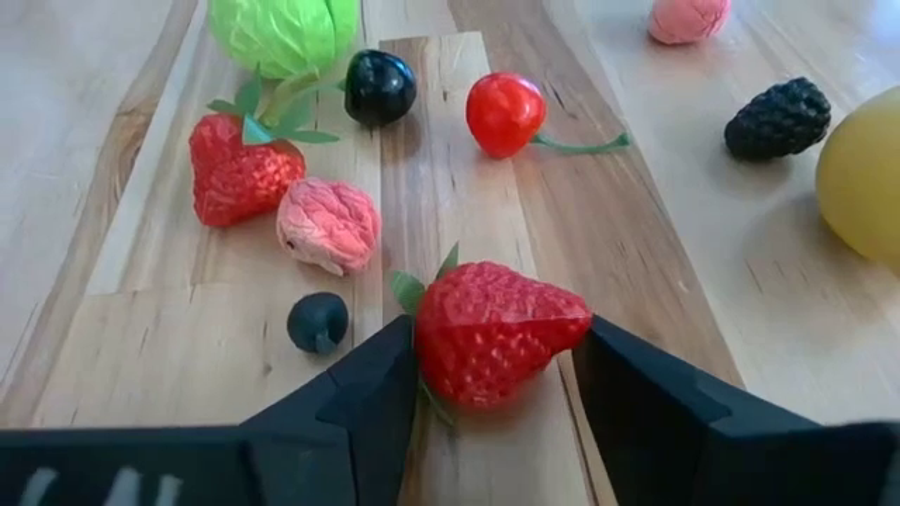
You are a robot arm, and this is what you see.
the pink raspberry real width (centimetres): 3
farther from viewpoint the cherry tomato vs the red strawberry: cherry tomato
measured distance the blueberry at pixel column 319, row 322 to the cherry tomato at pixel column 502, row 114 (centimetres): 8
